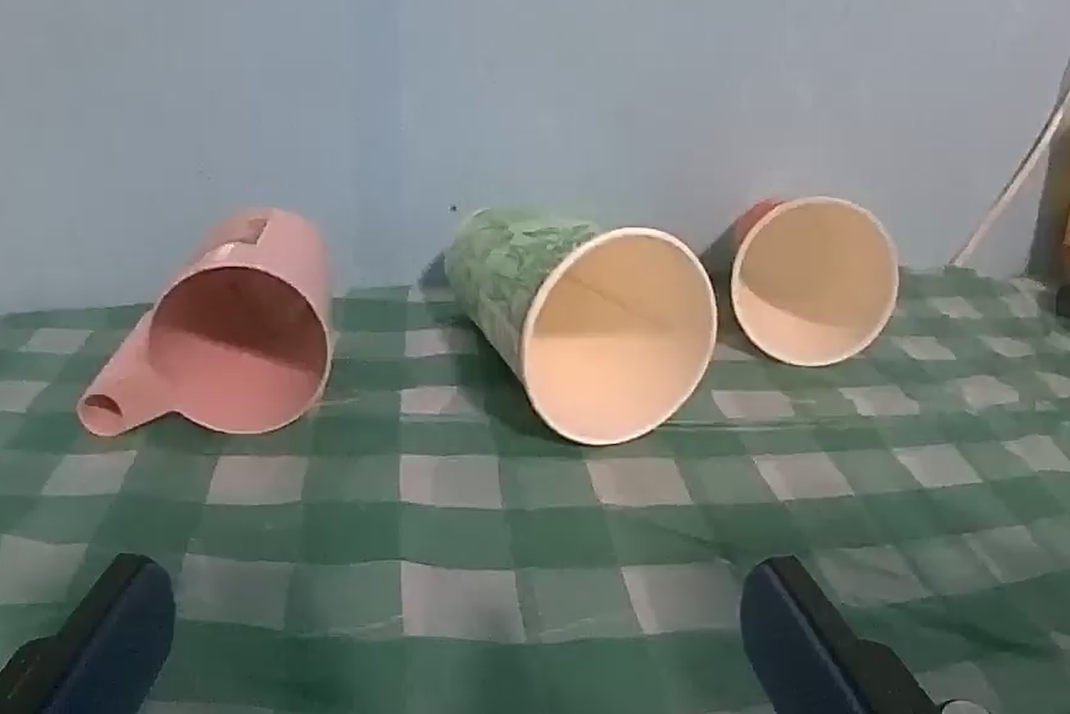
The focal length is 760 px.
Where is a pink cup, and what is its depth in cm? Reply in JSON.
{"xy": [236, 343], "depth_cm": 34.5}
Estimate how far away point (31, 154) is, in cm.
36.8
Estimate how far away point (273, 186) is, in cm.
39.6
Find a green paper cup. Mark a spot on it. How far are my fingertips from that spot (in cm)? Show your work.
Where the fingertips would meet: at (452, 545), depth ≈ 13.1 cm
Green paper cup: at (605, 321), depth ≈ 33.7 cm
Forward = object depth - fingertip depth = 33.7 - 13.1 = 20.6 cm
Right of the fingertips ≈ 6.9 cm
Down from the fingertips ≈ -4.7 cm
Distance = √(forward² + right² + down²) = √(20.6² + 6.9² + (-4.7)²) = 22.2 cm
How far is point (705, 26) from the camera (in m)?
0.382
